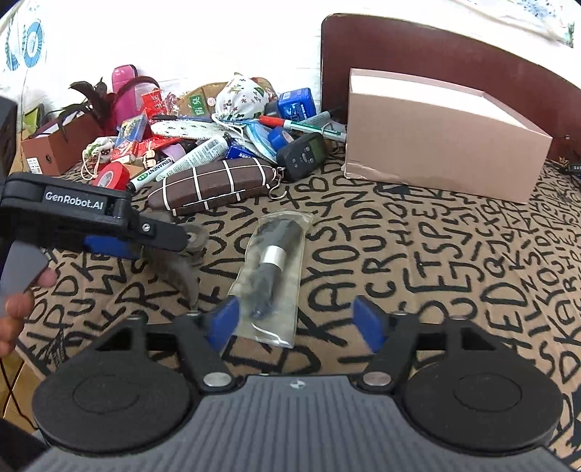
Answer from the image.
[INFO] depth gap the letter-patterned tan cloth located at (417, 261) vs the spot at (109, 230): 12 centimeters
